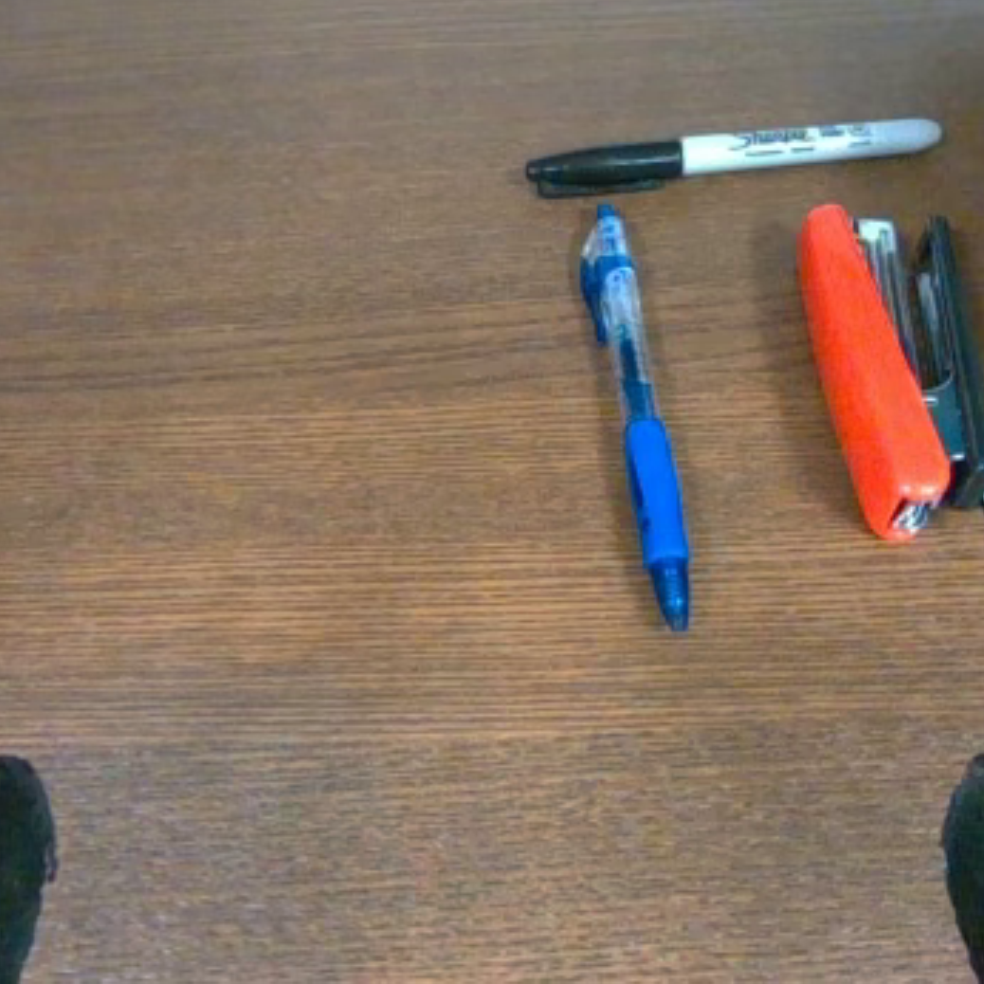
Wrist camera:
- In this image, how far are the gripper's fingertips from the blue pen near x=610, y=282?
A) 8.1 centimetres
B) 20.0 centimetres
C) 12.7 centimetres
- B
